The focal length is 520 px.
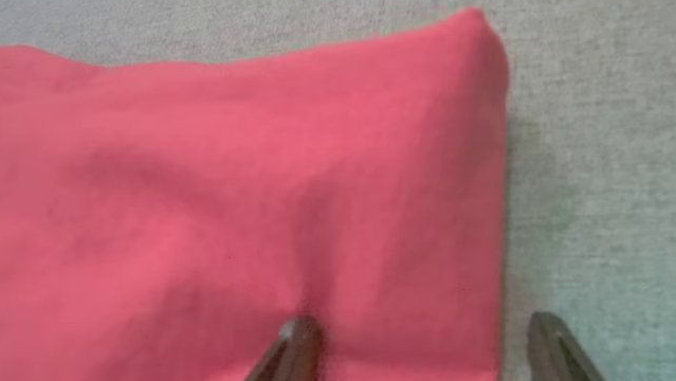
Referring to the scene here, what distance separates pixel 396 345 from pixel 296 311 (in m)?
0.022

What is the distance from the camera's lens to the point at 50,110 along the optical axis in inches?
5.62

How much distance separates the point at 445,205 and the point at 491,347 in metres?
0.027

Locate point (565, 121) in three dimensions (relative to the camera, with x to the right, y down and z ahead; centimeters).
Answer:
(4.9, -1.5, 11.1)

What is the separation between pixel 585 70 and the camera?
0.383 ft

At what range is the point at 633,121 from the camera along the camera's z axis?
10.4cm

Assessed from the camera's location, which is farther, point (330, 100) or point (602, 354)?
point (330, 100)

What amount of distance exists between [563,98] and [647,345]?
0.190ft

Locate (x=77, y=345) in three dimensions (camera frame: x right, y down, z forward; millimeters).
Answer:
(-49, 29, 102)

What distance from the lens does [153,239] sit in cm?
11.3

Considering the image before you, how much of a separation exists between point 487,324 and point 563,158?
40 mm

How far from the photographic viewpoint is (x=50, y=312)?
0.360ft

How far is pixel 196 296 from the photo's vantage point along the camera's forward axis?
102mm

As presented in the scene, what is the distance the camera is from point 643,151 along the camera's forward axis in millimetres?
99

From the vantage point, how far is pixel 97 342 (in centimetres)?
10.0

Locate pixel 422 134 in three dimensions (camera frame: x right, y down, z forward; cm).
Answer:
(1.5, -1.0, 9.6)

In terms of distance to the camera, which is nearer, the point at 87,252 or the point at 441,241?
the point at 441,241

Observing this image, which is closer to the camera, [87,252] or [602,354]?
[602,354]

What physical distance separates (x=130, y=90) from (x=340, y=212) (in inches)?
2.75

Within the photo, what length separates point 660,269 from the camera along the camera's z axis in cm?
8.6
